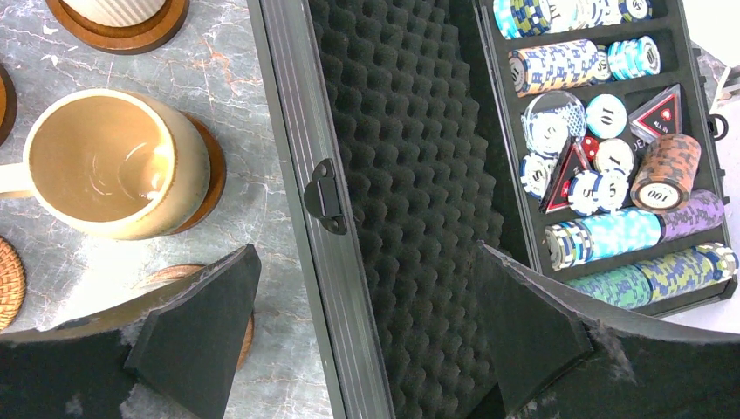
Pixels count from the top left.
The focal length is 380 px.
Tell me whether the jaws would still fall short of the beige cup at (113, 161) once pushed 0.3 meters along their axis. no
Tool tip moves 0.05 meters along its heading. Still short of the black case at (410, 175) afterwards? yes
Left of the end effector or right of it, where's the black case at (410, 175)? right
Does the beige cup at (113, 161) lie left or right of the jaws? left
